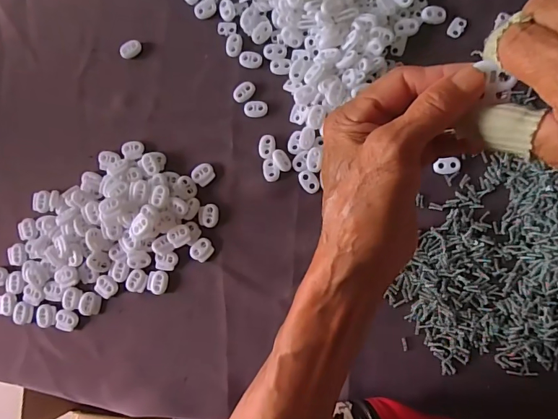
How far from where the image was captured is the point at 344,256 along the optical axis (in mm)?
208

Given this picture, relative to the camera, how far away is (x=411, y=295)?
36.8 centimetres

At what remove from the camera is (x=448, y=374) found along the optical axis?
1.174 feet

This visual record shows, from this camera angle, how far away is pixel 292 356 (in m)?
0.237

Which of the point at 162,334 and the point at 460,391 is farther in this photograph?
the point at 162,334

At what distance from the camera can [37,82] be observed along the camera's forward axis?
42.9cm

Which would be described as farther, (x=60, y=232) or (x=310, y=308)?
(x=60, y=232)

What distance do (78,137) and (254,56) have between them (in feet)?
0.640

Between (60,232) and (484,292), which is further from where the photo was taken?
(60,232)

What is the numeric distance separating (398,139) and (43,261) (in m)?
0.369

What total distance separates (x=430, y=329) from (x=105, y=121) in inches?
14.51

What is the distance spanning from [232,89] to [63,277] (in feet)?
0.796

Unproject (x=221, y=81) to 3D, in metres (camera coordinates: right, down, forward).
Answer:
(-0.056, -0.125, 0.409)

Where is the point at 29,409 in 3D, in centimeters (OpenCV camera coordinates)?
(-37.5, 30.1, 62.5)

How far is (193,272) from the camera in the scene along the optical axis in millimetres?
395

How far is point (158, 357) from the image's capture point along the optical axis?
1.288 ft

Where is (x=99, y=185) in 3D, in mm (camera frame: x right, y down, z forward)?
(-174, -23, 404)

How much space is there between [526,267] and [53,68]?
491mm

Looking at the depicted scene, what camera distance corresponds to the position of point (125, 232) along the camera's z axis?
0.396m

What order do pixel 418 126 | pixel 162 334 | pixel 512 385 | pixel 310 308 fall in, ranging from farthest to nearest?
pixel 162 334 → pixel 512 385 → pixel 310 308 → pixel 418 126

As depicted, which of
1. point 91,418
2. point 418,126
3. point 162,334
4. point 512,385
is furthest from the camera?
point 91,418

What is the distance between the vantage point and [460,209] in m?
0.367

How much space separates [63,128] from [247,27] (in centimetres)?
21.1
